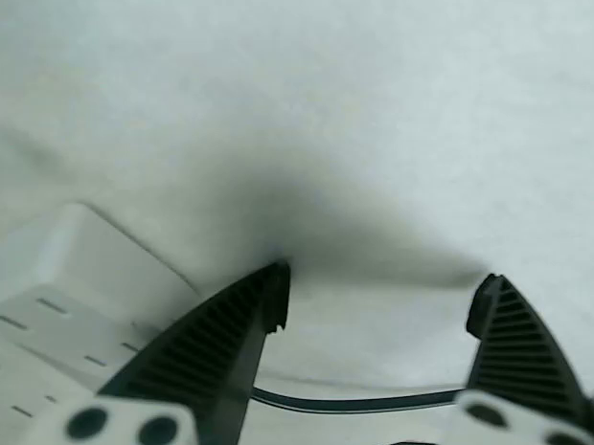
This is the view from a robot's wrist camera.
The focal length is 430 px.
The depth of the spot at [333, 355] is 176 mm.
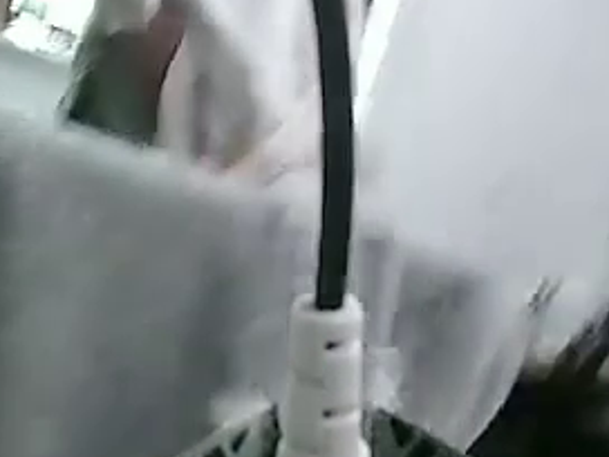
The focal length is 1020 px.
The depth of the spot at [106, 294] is 373 mm.
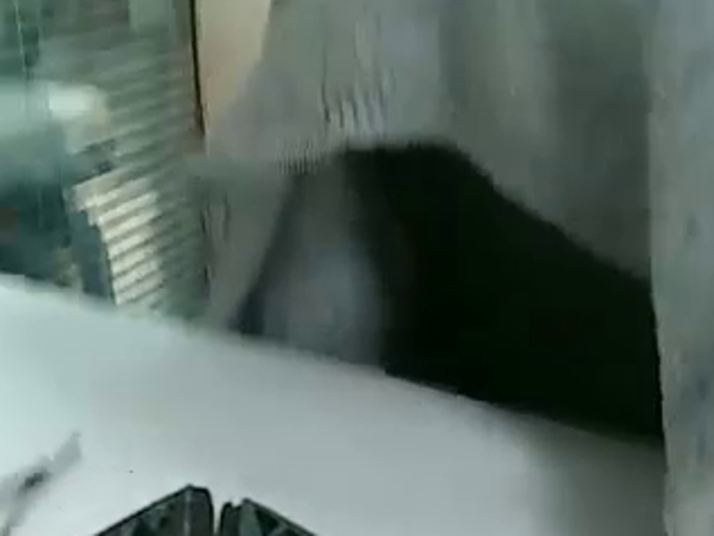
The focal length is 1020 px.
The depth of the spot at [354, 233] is 541 mm.
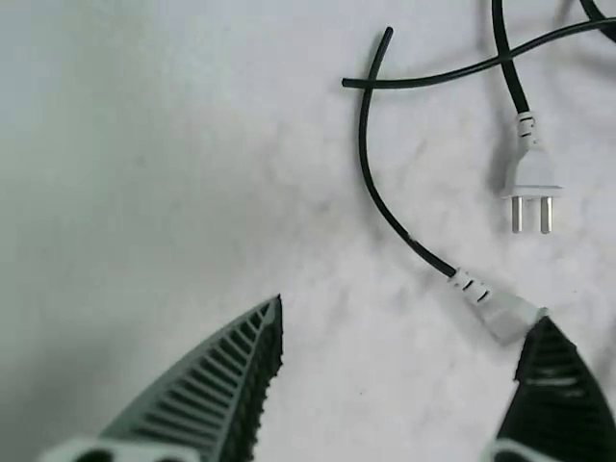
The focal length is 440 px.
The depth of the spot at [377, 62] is 183 mm.
